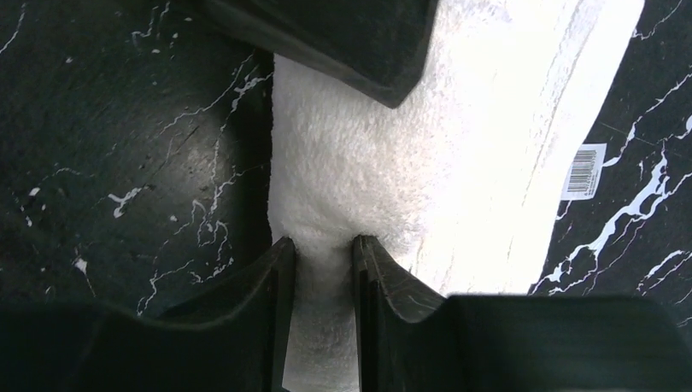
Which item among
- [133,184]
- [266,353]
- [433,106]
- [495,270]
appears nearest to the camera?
[266,353]

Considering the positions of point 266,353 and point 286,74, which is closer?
point 266,353

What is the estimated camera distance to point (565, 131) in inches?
6.44

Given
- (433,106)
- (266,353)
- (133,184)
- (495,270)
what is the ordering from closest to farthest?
1. (266,353)
2. (433,106)
3. (133,184)
4. (495,270)

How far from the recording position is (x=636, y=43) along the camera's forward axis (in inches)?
6.90

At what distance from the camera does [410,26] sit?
86 mm

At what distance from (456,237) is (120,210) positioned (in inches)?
5.59

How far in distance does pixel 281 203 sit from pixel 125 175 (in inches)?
2.56

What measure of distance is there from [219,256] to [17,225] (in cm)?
7.7

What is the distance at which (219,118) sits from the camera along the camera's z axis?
0.148m

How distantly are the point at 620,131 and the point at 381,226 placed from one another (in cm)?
14.4

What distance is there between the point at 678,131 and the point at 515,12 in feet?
0.462

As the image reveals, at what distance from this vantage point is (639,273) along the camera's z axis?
0.224 meters

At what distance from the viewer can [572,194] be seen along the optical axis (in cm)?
19.5

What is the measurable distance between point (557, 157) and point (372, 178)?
0.095 metres

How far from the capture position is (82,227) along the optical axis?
5.88 inches

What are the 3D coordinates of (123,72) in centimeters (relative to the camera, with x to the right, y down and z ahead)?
(-8.2, -4.6, 13.6)

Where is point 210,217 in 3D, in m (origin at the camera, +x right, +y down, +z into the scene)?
(-0.058, 0.009, 0.159)

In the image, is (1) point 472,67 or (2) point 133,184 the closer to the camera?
(1) point 472,67

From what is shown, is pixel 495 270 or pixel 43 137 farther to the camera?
pixel 495 270

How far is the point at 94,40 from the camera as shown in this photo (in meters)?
0.131

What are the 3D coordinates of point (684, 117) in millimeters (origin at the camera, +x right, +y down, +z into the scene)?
(179, -42, 195)

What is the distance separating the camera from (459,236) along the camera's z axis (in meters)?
0.163
